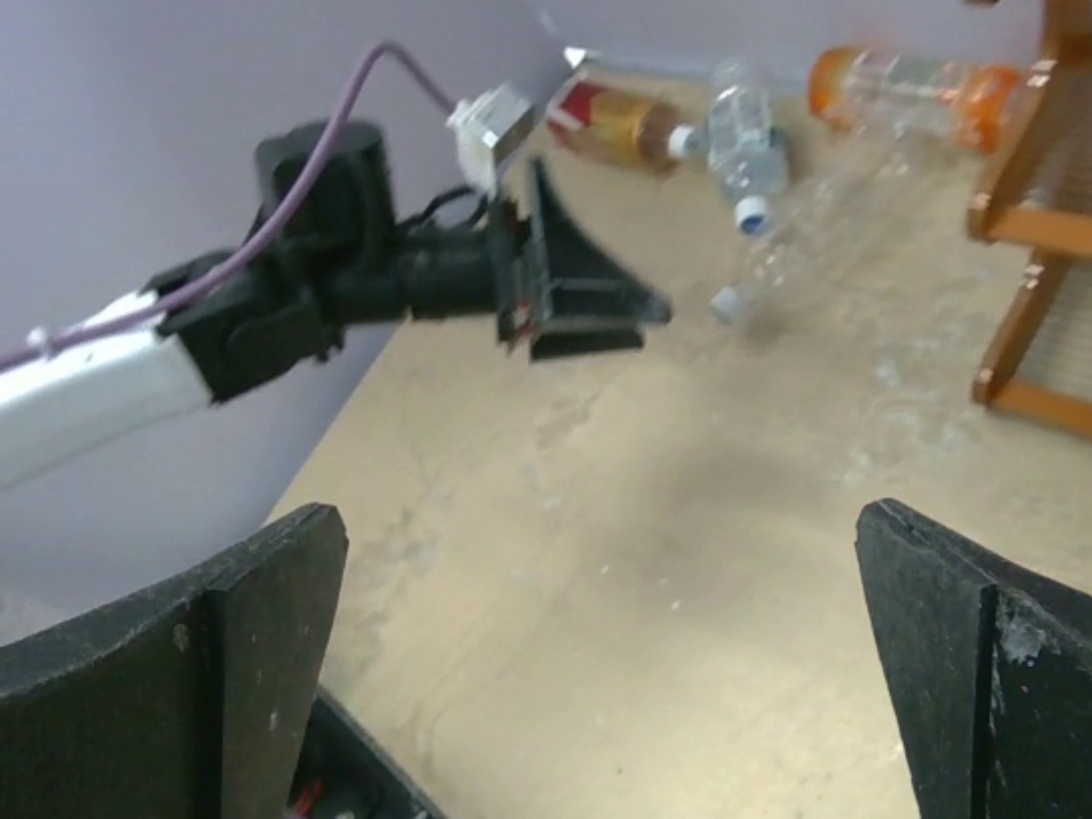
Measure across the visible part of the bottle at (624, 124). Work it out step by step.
True span ≈ 7.1 cm
Edge pixels: (611, 163), (635, 93)
Span in pixels = √((635 − 611)² + (163 − 93)²) = 74 px
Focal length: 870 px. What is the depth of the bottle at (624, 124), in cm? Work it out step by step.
Distance = focal length × true span / span in pixels = 870 × 7.1 / 74 = 83.5 cm
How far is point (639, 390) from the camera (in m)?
0.761
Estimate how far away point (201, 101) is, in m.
0.787
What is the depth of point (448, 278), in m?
0.511
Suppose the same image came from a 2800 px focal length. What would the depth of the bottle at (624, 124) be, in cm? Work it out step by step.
Distance = focal length × true span / span in pixels = 2800 × 7.1 / 74 = 268.6 cm
